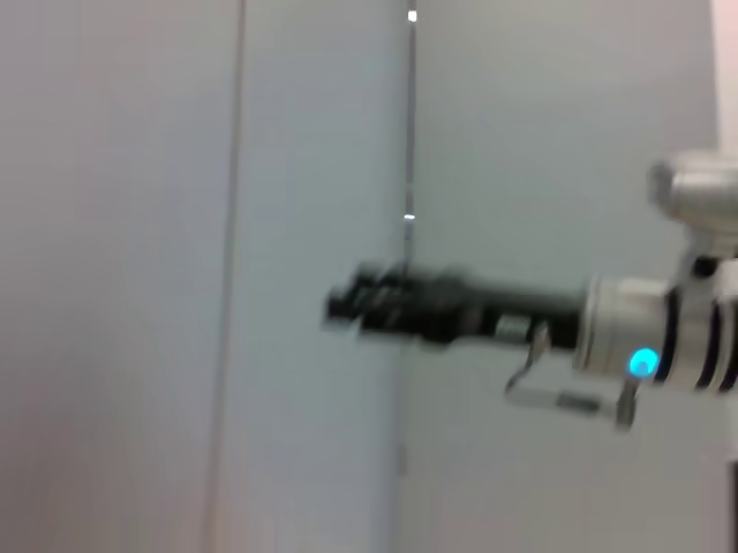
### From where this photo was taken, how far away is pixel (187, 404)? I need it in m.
0.583 metres

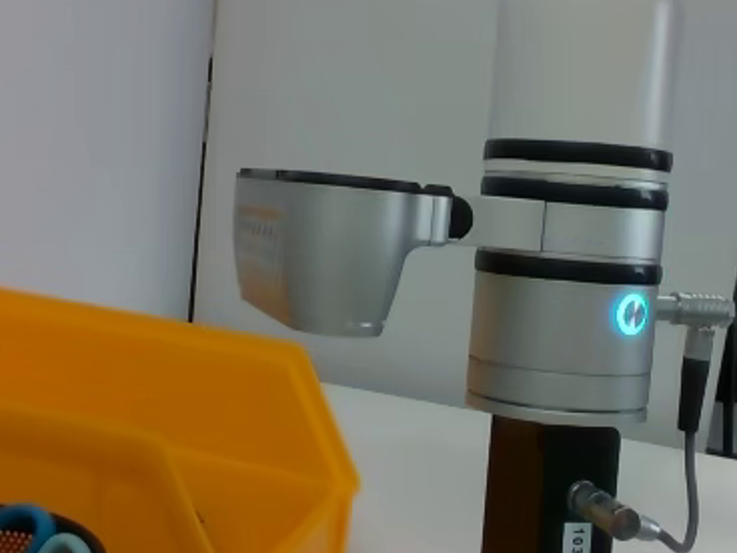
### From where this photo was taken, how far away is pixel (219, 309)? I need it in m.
0.940 metres

